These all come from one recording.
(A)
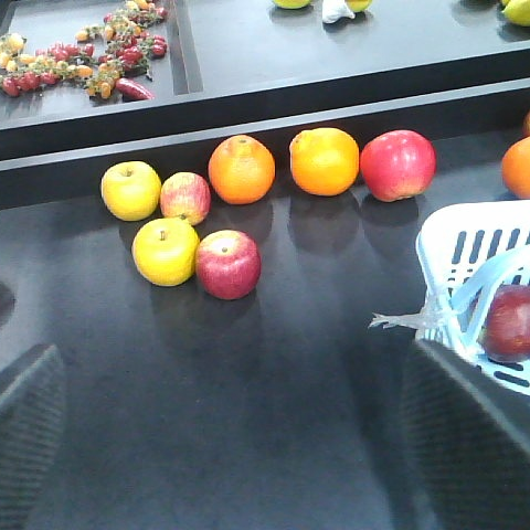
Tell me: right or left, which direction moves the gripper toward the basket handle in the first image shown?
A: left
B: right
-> B
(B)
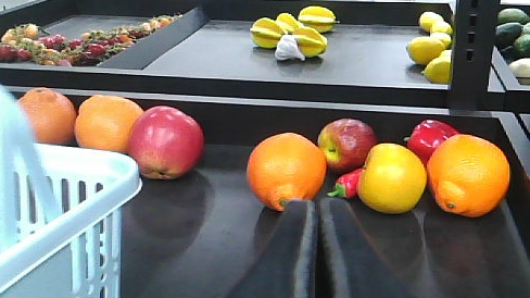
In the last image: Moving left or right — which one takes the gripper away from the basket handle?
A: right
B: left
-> A
